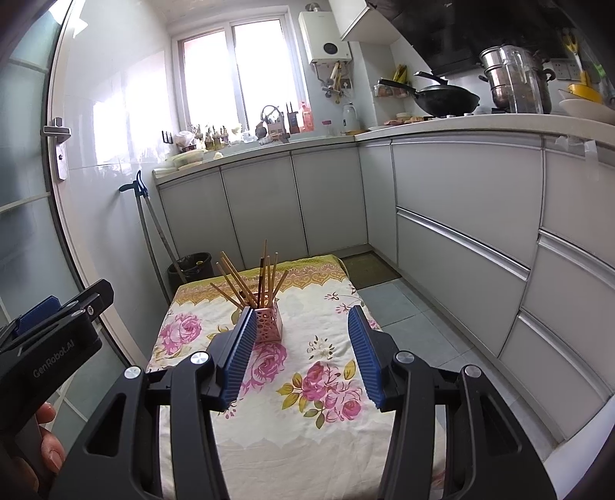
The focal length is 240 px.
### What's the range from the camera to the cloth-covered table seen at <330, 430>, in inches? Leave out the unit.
12.0

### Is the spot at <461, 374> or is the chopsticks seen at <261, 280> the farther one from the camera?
chopsticks seen at <261, 280>

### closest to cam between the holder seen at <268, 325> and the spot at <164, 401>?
spot at <164, 401>

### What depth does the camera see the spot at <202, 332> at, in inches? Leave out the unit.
23.3

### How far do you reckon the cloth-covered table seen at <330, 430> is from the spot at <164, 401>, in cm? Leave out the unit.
34.7

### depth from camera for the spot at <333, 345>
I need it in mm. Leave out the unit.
493

